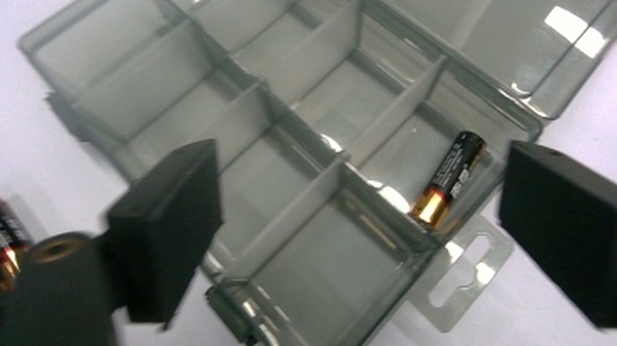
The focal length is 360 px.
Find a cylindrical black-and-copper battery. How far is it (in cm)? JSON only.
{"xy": [430, 211], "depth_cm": 15.7}
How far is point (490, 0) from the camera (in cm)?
21.1
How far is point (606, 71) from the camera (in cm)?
19.3
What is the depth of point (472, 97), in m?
0.190
